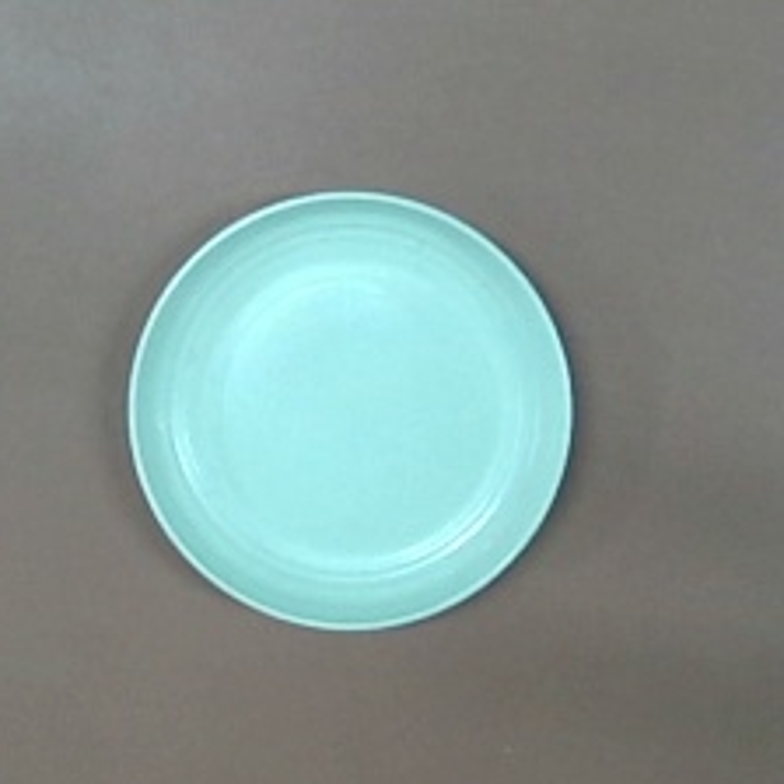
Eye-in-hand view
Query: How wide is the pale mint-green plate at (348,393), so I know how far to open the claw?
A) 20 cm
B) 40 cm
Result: A)
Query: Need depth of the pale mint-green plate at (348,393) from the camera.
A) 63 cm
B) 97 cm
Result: A)
